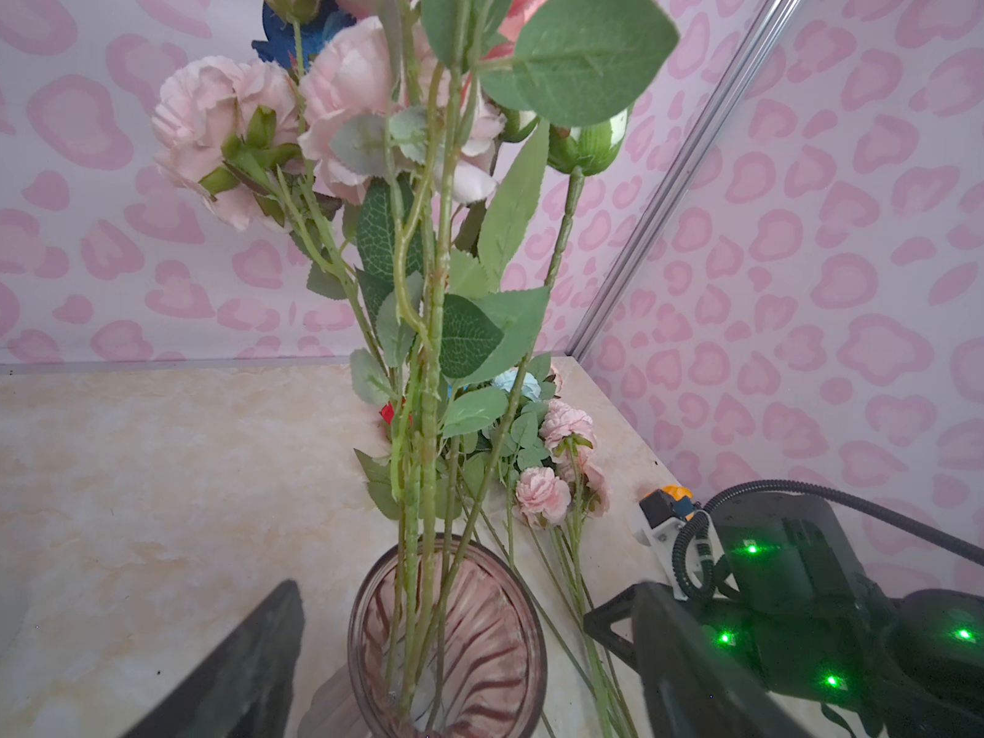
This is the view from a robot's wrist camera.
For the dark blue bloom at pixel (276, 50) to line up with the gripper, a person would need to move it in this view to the right.
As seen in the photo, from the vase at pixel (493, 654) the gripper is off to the left.
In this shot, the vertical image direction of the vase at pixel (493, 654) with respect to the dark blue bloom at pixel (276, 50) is down.
